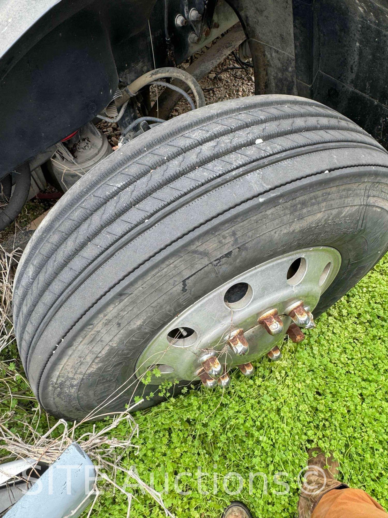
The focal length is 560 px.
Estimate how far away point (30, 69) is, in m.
1.134
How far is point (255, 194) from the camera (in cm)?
114.2
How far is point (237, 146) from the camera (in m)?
1.179
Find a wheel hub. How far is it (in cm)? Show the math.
Location: (241, 319)
Edges: (137, 375), (339, 259)
Span in pixels = sqrt((339 - 137)^2 + (375 - 259)^2) = 233 px
Actual span ≈ 56.0 cm
Depth = focal length * actual span / span in pixels = 560 * 56.0 / 233 = 134.6 cm
